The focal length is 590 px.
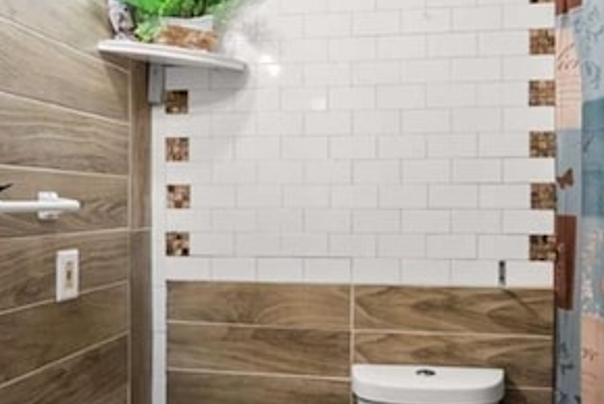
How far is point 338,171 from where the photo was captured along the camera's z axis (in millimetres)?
1813

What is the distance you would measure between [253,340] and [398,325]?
46 centimetres

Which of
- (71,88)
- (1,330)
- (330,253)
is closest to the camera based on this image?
(1,330)

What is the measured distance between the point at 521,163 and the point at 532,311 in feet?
1.45

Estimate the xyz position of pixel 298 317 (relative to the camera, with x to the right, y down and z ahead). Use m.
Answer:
(0.00, 0.36, 1.84)

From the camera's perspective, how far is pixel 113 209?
173cm

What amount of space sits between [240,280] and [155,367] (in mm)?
403

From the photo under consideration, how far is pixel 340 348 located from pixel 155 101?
98 centimetres

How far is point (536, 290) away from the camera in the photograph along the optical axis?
168 cm

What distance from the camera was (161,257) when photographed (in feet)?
6.39

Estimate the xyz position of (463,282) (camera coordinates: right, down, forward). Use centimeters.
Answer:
(49, 24, 173)

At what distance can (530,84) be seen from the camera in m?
1.69

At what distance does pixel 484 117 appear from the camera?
1717mm

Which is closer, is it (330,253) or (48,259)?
(48,259)

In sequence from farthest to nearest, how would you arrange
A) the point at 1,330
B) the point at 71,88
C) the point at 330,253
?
the point at 330,253, the point at 71,88, the point at 1,330

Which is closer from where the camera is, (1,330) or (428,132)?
(1,330)

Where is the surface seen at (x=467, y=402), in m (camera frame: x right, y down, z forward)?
(0.45, 0.54, 1.54)

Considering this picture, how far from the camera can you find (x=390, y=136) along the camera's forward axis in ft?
5.82

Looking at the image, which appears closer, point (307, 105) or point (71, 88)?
point (71, 88)

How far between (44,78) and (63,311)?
1.85 feet

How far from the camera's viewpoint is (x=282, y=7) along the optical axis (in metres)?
1.84

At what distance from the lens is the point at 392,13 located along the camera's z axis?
177 centimetres

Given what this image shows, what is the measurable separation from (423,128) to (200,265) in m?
0.83
